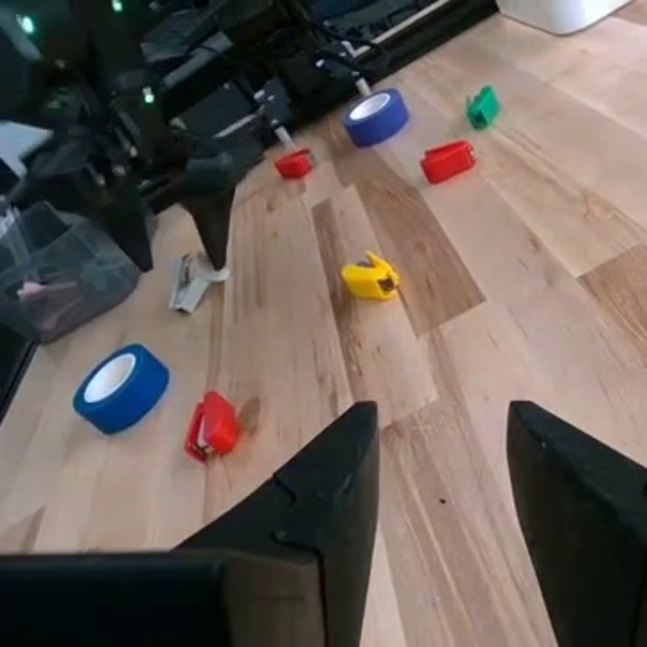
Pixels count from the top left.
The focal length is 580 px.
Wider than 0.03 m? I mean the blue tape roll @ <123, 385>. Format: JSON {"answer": true}
